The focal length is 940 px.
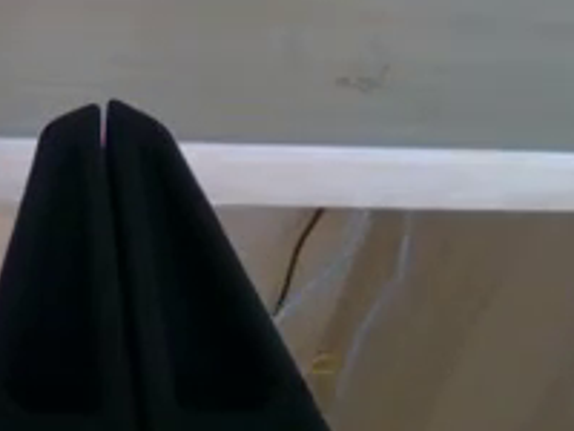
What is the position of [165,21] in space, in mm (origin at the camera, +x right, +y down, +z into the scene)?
(-37, -58, 280)

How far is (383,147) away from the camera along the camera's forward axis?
0.256 metres

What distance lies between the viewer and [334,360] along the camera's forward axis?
101.9cm

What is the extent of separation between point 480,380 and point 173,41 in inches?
23.54

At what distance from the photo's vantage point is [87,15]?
0.892 feet

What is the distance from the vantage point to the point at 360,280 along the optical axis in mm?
962

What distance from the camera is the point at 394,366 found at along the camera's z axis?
3.022 ft

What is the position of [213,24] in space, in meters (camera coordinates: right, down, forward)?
(-0.023, -0.057, 0.284)

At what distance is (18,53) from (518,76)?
14.6cm

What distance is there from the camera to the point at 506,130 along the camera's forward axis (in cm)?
27.5

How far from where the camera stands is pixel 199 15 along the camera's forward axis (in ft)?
0.942

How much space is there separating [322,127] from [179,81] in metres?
0.040

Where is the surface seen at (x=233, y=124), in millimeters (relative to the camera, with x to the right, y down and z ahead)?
(-15, -23, 248)

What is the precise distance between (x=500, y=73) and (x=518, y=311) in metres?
0.499

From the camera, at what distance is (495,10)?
327 mm

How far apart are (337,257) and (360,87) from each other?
27.14 inches

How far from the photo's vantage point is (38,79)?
242 mm
